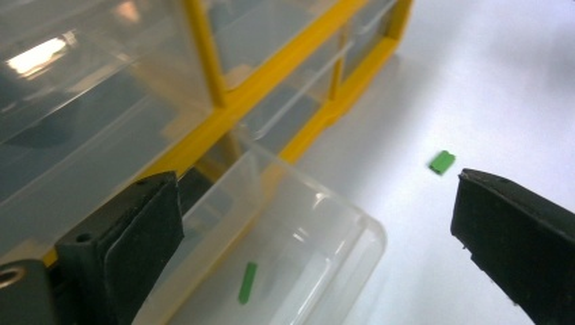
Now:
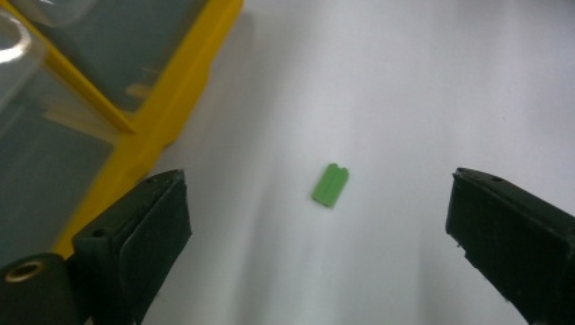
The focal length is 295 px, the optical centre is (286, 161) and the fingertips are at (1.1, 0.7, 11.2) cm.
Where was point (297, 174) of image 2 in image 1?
[420, 151]
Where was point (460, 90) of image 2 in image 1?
[540, 130]
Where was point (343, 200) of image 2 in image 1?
[449, 173]
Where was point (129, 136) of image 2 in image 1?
[330, 101]
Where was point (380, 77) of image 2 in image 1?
[482, 110]
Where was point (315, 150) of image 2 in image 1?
[433, 142]
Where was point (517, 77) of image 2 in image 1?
out of view
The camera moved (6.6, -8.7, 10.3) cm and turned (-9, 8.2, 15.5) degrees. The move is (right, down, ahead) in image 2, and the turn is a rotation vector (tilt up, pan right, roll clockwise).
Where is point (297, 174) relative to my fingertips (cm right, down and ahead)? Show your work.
Same point in image 1: (420, 151)
Lens distortion: small
With the camera's turn undone = (420, 151) rotated by (9, -8.2, -15.5) degrees = (362, 77)
Disparity in y = 77 - 174 = -97 px
Pixels from centre = 77 - 161 = -84 px
Depth = (focal length * move down - pixels from centre * move ahead) / disparity = (295 * (-8.7) - (-84) * 10.3) / (-97) = (-2566.5 - (-865.2)) / (-97) = -1701.3 / (-97) = 17.5 cm
Right of the camera = (x - centre x) * depth / focal length = (297 - 286) * 17.5 / 295 = 0.7 cm
Down from the camera = (y - centre y) * depth / focal length = (174 - 161) * 17.5 / 295 = 0.8 cm
Offset = (right, down, depth) - fingertips = (0.7, 0.8, 17.5) - (1.1, 0.7, 11.2) = (-0.4, 0.1, 6.3) cm
Between the fingers? no
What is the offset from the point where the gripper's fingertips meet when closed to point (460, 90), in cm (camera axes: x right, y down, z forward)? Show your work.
Same point in image 1: (540, 130)
Lens distortion: small
With the camera's turn undone = (540, 130) rotated by (9, -8.2, -15.5) degrees = (462, 30)
Disparity in y = 30 - 90 = -60 px
Pixels from centre = 30 - 161 = -131 px
Depth = (focal length * move down - pixels from centre * move ahead) / disparity = (295 * (-8.7) - (-131) * 10.3) / (-60) = (-2566.5 - (-1349.3)) / (-60) = -1217.2 / (-60) = 20.3 cm
Right of the camera ≈ 12.1 cm
Down from the camera ≈ -5.0 cm
Offset = (right, down, depth) - fingertips = (12.1, -5.0, 20.3) - (1.1, 0.7, 11.2) = (11.0, -5.7, 9.1) cm
Between the fingers? no
